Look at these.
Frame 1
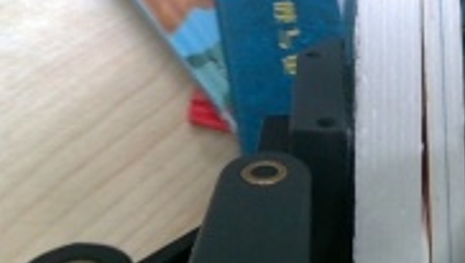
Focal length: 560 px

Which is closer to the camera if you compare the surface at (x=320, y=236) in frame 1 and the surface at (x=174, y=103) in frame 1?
The surface at (x=320, y=236) in frame 1.
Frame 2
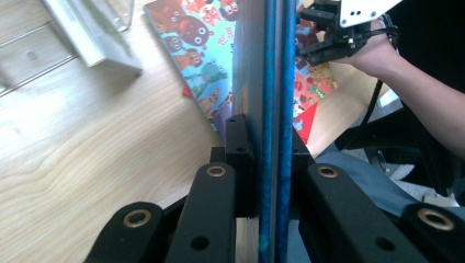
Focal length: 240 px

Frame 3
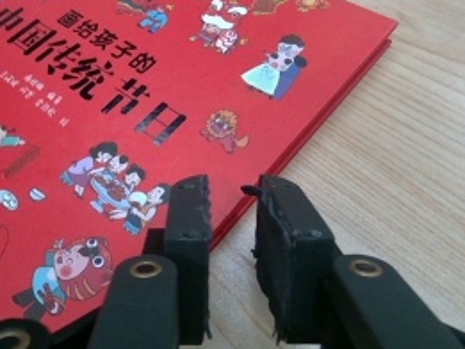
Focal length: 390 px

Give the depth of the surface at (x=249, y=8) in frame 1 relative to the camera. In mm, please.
187 mm.
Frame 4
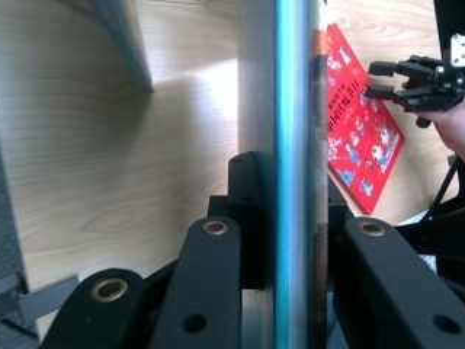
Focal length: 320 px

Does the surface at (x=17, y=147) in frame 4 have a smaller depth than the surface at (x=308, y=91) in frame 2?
Yes.
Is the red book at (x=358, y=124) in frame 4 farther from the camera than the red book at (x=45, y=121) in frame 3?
Yes.
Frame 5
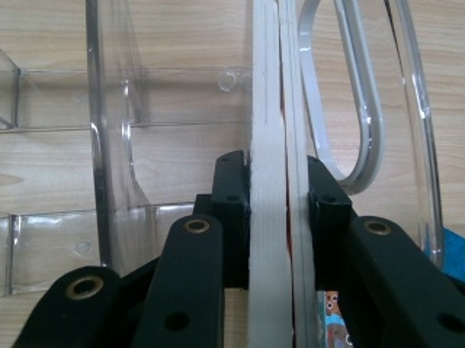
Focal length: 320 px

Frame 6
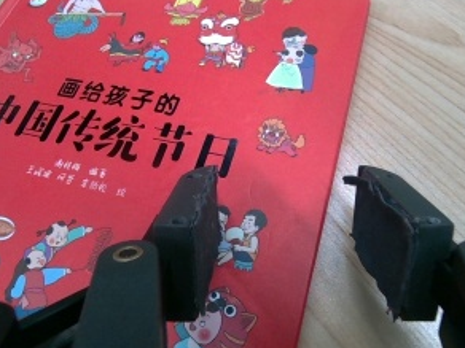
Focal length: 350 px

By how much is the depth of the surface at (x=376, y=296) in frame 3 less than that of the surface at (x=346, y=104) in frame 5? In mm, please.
179 mm.
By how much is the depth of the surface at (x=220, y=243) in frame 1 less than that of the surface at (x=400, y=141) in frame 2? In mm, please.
436 mm.
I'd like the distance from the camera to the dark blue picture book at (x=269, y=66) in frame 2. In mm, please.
70 mm.
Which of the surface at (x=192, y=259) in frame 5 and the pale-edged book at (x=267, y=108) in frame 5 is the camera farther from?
The pale-edged book at (x=267, y=108) in frame 5.
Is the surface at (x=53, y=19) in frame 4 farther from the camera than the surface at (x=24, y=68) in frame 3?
Yes.
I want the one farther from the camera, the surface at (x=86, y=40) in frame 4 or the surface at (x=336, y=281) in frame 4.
The surface at (x=86, y=40) in frame 4.
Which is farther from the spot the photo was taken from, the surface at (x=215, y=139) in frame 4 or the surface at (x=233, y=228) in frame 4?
The surface at (x=215, y=139) in frame 4.
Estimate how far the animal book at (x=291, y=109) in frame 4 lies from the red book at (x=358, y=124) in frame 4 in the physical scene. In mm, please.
457 mm.
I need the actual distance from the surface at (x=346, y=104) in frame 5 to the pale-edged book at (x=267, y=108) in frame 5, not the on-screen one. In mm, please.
172 mm.
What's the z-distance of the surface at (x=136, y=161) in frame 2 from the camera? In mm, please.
333 mm.
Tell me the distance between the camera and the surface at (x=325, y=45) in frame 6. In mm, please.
132 mm.
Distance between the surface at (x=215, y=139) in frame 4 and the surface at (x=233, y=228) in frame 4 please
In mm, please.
290 mm.
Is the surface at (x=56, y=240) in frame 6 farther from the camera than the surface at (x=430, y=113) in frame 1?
Yes.
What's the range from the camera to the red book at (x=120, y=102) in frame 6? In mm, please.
140 mm.
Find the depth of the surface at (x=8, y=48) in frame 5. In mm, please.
217 mm.
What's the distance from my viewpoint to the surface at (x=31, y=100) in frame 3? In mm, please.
142 mm.
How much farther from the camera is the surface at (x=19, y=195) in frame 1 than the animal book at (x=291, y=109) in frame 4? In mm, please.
132 mm.
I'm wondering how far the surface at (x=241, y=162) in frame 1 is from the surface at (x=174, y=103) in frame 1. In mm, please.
133 mm.
